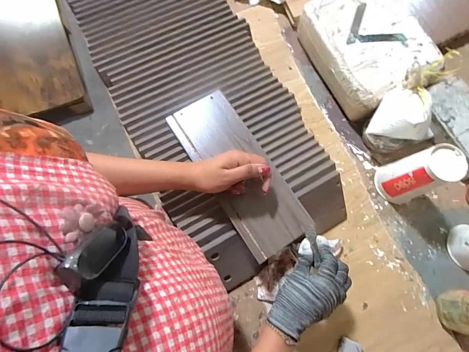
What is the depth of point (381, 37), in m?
0.601
